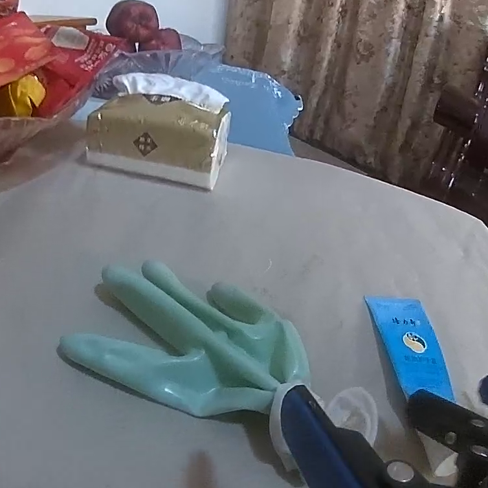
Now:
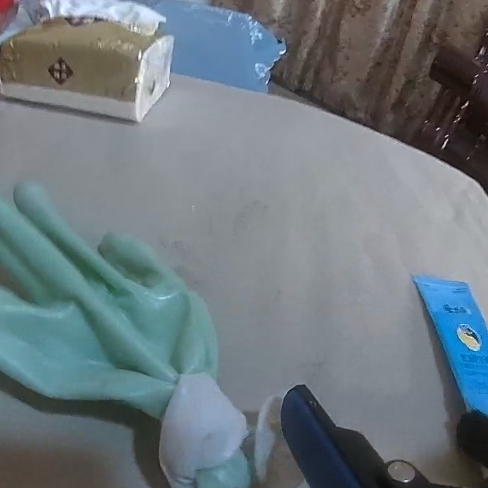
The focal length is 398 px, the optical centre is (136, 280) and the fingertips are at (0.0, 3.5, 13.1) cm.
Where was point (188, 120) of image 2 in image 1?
[250, 186]
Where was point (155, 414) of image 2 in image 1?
[265, 412]
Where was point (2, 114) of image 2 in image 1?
[92, 179]
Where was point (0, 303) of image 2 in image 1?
[155, 359]
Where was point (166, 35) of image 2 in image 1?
[227, 113]
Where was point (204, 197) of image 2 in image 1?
[276, 253]
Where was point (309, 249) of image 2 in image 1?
[357, 290]
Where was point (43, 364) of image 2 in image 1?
[193, 395]
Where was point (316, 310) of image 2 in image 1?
[369, 334]
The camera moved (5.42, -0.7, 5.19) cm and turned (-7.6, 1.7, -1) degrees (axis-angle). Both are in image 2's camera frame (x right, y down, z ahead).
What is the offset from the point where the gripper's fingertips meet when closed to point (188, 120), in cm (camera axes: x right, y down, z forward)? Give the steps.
Match in image 1: (250, 186)
Lens distortion: large, but it mostly cancels out here
With the camera's turn undone = (250, 186) rotated by (7.6, -1.7, 1) degrees = (244, 131)
Disparity in x = 244 − 188 = 56 px
Pixels from centre = 244 − 136 = 108 px
Depth = (focal length × move right − pixels from centre × move ahead) / disparity = (398 × 5.42 − 108 × 5.19) / 56 = (2157.16 − 560.52) / 56 = 1596.64 / 56 = 28.5 cm
Right of the camera ≈ 4.0 cm
Down from the camera ≈ -12.3 cm
Offset = (right, down, depth) − fingertips = (4.0, -12.3, 28.5) − (0.0, 3.5, 13.1) = (4.0, -15.8, 15.4) cm
Would the fingertips close on that exact spot? no
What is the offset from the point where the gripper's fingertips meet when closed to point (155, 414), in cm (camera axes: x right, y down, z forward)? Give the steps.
Match in image 1: (265, 412)
Lens distortion: too large to triangulate
Depth by eye ≈ 11.8 cm
Right of the camera ≈ 0.6 cm
Down from the camera ≈ 4.2 cm
Offset = (right, down, depth) − fingertips = (0.6, 4.2, 11.8) − (0.0, 3.5, 13.1) = (0.6, 0.7, -1.3) cm
Would the fingertips close on that exact spot? yes
